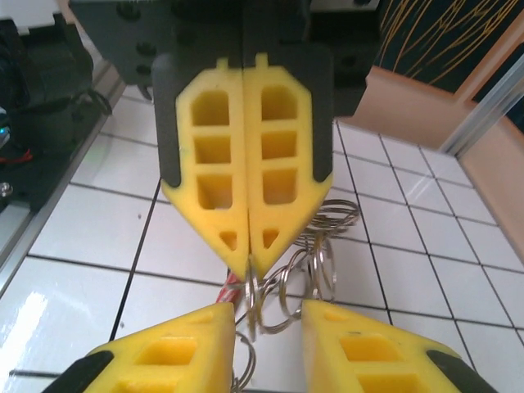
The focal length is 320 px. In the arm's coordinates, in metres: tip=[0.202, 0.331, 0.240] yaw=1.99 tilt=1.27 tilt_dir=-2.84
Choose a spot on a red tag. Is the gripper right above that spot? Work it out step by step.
Red tag: pixel (227, 290)
Spot straight below the gripper: below the image
Offset right in the image ~ 0.034 m
Offset up in the image ~ 0.133 m
Image right, in the arm's axes = (cos(yaw), sin(yaw)) = (cos(1.99), sin(1.99)) = (-0.407, 0.913)
Image up, in the arm's axes = (-sin(yaw), cos(yaw)) = (-0.913, -0.407)
Move = offset right * image right + offset up * image up = 0.034 * (-0.407, 0.913) + 0.133 * (-0.913, -0.407) = (-0.135, -0.023) m
New position = tip + move = (0.202, 0.331) + (-0.135, -0.023) = (0.067, 0.308) m
Length of the move = sqrt((-0.135)**2 + (-0.023)**2) = 0.137 m
Lined up (within 0.02 m)? 0.137 >= 0.02, so no
